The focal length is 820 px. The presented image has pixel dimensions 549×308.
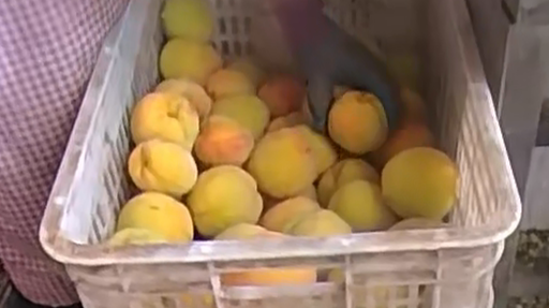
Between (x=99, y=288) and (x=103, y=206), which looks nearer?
(x=99, y=288)

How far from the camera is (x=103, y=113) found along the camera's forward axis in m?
0.753

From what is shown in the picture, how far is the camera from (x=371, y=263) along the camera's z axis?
58.8 cm

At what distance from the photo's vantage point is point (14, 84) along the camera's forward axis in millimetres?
739

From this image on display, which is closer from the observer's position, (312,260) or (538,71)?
(312,260)

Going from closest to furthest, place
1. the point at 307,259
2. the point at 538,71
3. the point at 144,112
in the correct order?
the point at 307,259, the point at 538,71, the point at 144,112

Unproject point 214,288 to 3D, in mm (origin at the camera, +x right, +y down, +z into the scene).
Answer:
(-44, 100, 613)

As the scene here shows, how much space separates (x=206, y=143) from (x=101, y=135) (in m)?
0.104

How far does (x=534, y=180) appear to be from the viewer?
2.673ft

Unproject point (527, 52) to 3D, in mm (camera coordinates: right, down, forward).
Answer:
(213, -86, 684)

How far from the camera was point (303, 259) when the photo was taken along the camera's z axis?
1.932ft

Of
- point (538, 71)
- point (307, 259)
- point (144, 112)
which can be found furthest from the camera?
point (144, 112)

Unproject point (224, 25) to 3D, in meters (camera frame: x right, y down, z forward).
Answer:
(-0.063, -0.164, 1.049)

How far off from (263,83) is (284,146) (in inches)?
8.50

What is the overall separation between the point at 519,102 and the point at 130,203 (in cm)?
36.7

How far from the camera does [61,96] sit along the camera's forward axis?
2.447 ft

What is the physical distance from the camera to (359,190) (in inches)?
31.63

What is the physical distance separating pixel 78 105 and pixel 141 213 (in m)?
0.112

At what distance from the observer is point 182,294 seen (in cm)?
63.3

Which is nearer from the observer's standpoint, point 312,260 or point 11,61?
point 312,260

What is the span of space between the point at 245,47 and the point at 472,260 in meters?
0.541

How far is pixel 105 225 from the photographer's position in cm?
72.1

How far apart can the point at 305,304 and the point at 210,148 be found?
217 mm
